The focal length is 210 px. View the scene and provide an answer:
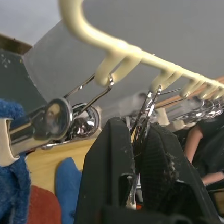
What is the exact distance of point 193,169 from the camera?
69 millimetres

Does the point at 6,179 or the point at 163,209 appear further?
the point at 6,179

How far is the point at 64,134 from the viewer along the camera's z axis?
0.097 metres

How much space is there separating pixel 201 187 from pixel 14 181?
100 millimetres

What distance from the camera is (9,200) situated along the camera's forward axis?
0.412 feet

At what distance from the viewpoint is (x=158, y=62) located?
107 millimetres

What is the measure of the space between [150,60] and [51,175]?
1.097ft

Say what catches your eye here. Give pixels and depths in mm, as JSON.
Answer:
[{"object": "end clip", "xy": [35, 126], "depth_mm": 102}]

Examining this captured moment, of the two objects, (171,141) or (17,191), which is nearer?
(171,141)

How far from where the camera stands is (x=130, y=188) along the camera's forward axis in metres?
0.064

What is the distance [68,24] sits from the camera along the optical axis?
3.54 inches

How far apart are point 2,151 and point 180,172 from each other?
0.298ft

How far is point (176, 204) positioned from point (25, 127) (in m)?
0.078

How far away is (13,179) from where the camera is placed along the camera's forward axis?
116mm

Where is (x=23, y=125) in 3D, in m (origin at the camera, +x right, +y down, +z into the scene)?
(-0.044, 0.007, 0.103)

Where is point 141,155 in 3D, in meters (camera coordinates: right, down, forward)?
(0.012, 0.018, 0.085)

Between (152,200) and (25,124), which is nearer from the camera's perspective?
(152,200)
